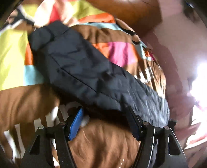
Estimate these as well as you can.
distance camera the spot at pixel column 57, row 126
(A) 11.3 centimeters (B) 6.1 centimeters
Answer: B
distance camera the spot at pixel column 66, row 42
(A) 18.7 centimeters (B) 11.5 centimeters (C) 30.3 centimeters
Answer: B
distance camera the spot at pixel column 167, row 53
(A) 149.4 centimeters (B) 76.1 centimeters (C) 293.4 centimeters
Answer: B
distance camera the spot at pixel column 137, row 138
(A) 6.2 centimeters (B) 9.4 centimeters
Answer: A
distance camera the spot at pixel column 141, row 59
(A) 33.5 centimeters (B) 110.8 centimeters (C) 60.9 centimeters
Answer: A
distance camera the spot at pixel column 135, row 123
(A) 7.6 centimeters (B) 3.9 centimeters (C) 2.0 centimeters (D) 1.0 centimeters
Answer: A
